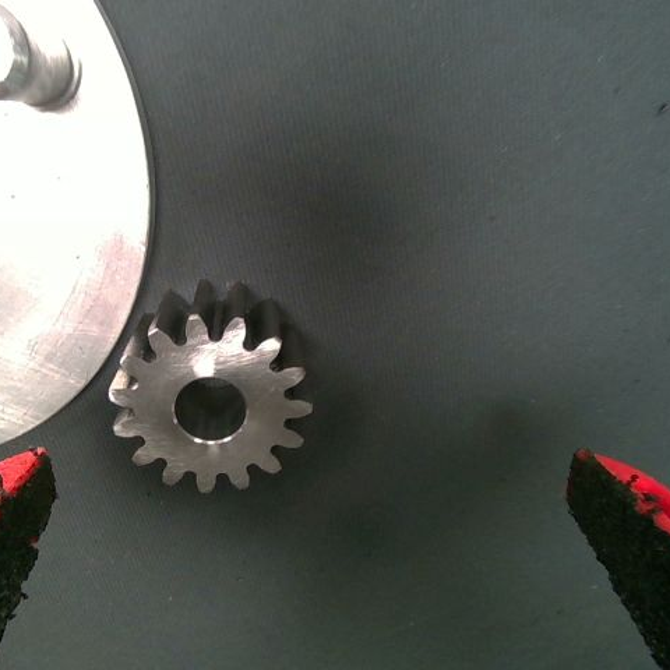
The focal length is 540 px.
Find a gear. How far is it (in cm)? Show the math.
Position in the image: (210, 373)
Endpoints: (112, 399), (304, 375)
Apparent size = √((304 − 112)² + (399 − 375)²) = 193 px
Physical size ≈ 4.0 cm
Depth = focal length × physical size ÷ apparent size = 540 × 4.0 ÷ 193 = 11.2 cm
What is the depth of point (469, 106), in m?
0.12
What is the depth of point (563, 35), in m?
0.11
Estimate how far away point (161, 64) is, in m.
0.11
